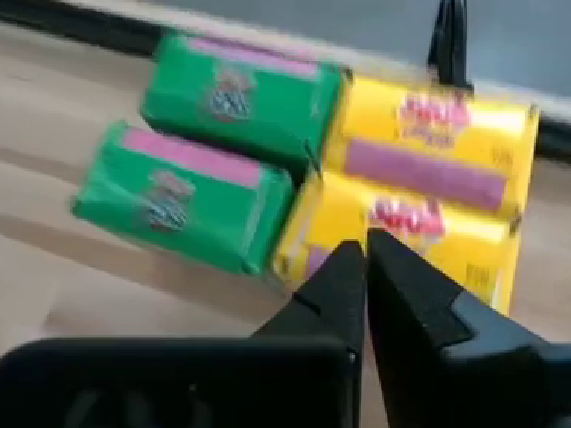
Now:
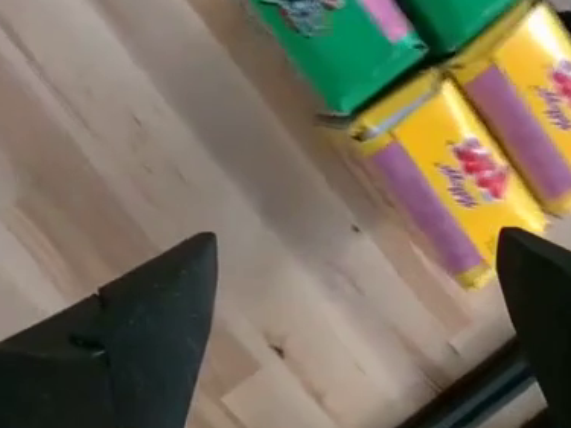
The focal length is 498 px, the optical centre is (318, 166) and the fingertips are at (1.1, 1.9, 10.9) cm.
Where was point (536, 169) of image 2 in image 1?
[462, 191]
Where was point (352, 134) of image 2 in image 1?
[278, 270]
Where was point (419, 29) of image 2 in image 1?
[274, 162]
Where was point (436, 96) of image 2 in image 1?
[323, 191]
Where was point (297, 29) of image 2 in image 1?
[171, 229]
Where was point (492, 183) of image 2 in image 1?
[427, 224]
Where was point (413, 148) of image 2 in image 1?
[332, 246]
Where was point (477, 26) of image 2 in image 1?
[318, 126]
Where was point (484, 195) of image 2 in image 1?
[426, 238]
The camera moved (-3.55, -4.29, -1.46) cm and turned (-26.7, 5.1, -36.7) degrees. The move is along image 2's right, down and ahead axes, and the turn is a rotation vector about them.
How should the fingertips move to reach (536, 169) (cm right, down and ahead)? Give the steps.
Same point in image 1: (462, 191)
Lens distortion: small
With the camera's turn undone = (462, 191) rotated by (26.7, -5.1, 36.7) degrees = (452, 39)
Shift in y = 39 - 169 = -130 px
Pixels from centre = 39 - 166 = -127 px
Depth = (focal length * move down - pixels from centre * move ahead) / shift = (498 * (-4.29) - (-127) * (-1.46)) / (-130) = (-2136.42 - 185.42) / (-130) = -2321.84 / (-130) = 17.9 cm
Right of the camera = (x - centre x) * depth / focal length = (536 - 318) * 17.9 / 498 = 7.8 cm
Down from the camera = (y - centre y) * depth / focal length = (169 - 166) * 17.9 / 498 = 0.1 cm
From the fingertips = (right, down, depth) - fingertips = (7.8, 0.1, 17.9) - (1.1, 1.9, 10.9) = (6.7, -1.8, 7.0) cm
Between the fingers? no
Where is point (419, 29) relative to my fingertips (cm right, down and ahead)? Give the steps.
Same point in image 1: (274, 162)
Lens distortion: small
With the camera's turn undone = (274, 162) rotated by (26.7, -5.1, 36.7) degrees = (315, -120)
Shift in y = -120 - 29 = -149 px
Pixels from centre = -120 - 166 = -286 px
Depth = (focal length * move down - pixels from centre * move ahead) / shift = (498 * (-4.29) - (-286) * (-1.46)) / (-149) = (-2136.42 - 417.56) / (-149) = -2553.98 / (-149) = 17.1 cm
Right of the camera = (x - centre x) * depth / focal length = (419 - 318) * 17.1 / 498 = 3.5 cm
Down from the camera = (y - centre y) * depth / focal length = (29 - 166) * 17.1 / 498 = -4.7 cm
From the fingertips = (right, down, depth) - fingertips = (3.5, -4.7, 17.1) - (1.1, 1.9, 10.9) = (2.4, -6.6, 6.2) cm
Between the fingers? no
